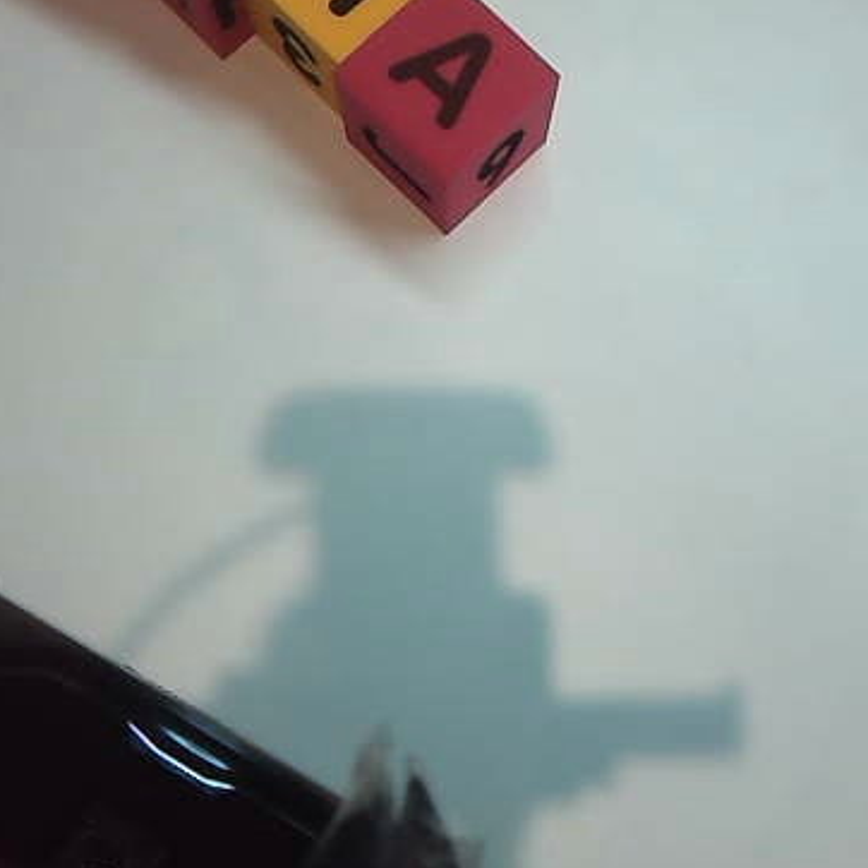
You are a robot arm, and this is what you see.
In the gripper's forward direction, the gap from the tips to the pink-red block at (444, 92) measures 269 mm.
